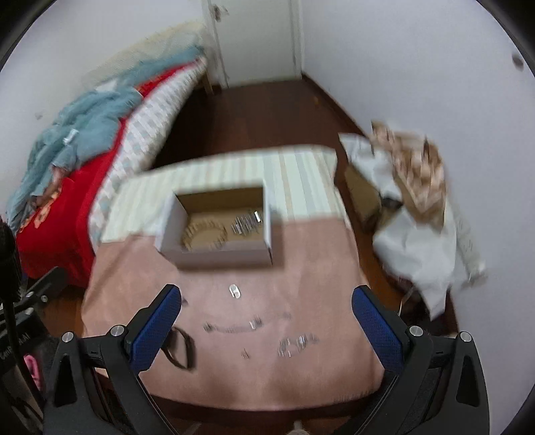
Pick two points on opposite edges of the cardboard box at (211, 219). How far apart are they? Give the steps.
True size: about 13.9 cm
Edge pixels: (210, 191), (214, 267)
Size in the image = sqrt((214 - 210)^2 + (267 - 191)^2) = 76 px
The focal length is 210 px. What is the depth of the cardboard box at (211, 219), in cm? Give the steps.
Depth = focal length * true size / size in the image = 210 * 13.9 / 76 = 38.4 cm
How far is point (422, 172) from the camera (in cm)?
57.2
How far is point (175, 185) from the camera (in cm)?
47.2
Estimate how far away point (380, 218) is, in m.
0.718
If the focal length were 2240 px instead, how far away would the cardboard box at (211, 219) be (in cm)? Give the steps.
Depth = focal length * true size / size in the image = 2240 * 13.9 / 76 = 409.7 cm
